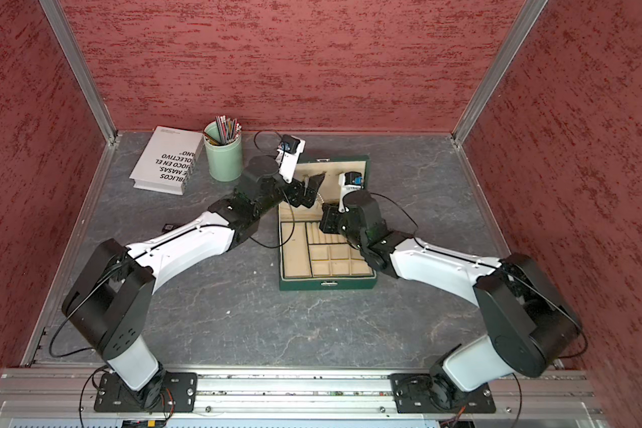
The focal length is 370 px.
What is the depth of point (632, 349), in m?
0.678
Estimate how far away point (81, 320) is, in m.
0.467
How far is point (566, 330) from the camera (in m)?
0.457
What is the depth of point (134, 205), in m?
1.057
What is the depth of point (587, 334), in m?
0.775
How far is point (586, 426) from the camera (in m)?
0.735
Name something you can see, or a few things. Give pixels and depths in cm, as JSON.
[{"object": "white book", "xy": [166, 163], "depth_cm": 109.3}, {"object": "coloured pencils bundle", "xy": [228, 129], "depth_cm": 104.2}, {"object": "mint green pencil cup", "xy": [229, 164], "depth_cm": 104.0}]
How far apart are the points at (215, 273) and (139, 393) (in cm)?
33.4
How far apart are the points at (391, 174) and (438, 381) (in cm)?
60.4
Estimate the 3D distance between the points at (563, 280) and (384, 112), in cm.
65.0
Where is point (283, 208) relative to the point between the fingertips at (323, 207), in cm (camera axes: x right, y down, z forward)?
-9.9, 0.7, 4.2
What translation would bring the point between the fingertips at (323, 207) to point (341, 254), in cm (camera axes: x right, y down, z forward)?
4.2, 11.5, -1.3
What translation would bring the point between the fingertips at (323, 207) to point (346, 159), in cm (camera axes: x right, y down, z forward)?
5.2, -11.9, -3.2
